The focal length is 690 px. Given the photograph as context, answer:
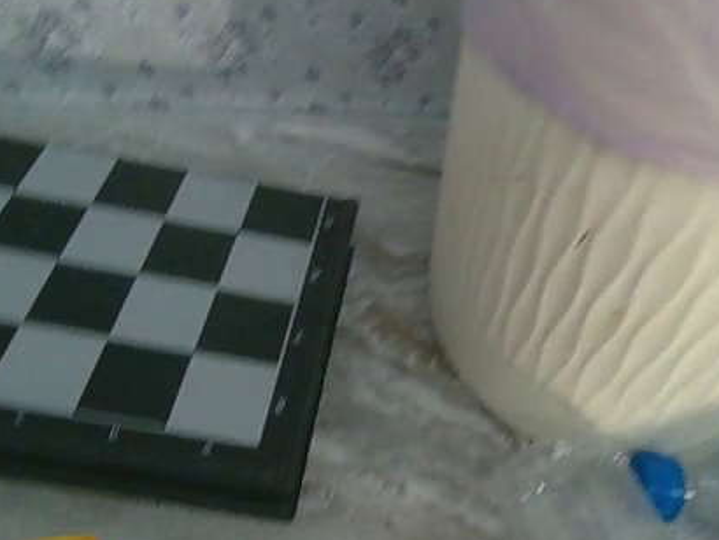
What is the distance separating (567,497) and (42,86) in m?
0.436

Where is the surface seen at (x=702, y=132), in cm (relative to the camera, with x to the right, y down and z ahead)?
(9.0, -3.6, 17.4)

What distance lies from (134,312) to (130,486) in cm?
8.1

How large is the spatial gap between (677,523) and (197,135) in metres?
0.385

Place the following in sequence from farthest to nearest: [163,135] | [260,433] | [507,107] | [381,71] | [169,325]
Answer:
[381,71] → [163,135] → [169,325] → [260,433] → [507,107]

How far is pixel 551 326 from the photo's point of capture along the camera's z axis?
0.281 meters

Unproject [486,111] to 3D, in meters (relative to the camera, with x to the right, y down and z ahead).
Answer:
(0.049, -0.061, 0.264)

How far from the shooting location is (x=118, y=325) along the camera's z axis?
33.8 centimetres

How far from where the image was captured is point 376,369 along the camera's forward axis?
1.245ft

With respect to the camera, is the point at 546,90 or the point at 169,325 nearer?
the point at 546,90

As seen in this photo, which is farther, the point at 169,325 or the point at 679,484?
the point at 169,325

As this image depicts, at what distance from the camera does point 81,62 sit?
50.2 centimetres

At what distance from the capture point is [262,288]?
0.359 m

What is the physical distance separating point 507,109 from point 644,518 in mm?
176

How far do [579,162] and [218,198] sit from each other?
23.2cm

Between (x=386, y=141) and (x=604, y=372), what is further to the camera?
(x=386, y=141)

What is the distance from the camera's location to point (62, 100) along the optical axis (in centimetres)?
50.0

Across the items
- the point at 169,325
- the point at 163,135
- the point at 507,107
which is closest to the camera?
the point at 507,107

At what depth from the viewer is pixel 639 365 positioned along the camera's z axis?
268mm

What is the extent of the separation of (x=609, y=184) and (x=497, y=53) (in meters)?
0.063

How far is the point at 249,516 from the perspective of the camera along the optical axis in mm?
321

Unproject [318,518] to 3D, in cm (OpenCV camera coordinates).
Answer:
(-1.9, 11.8, 32.4)

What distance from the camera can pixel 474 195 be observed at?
0.296m
